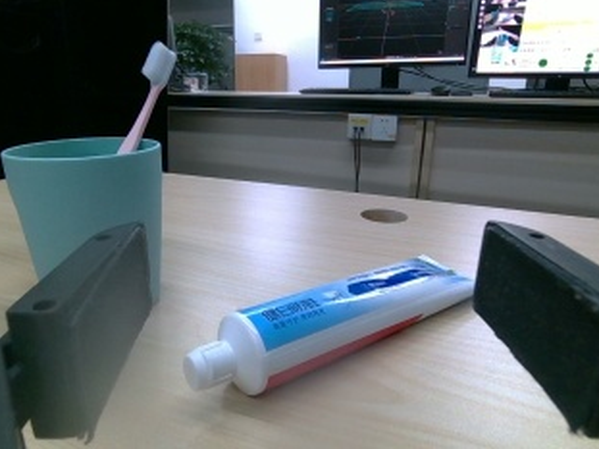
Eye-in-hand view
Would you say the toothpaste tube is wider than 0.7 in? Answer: Yes
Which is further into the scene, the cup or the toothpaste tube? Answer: cup
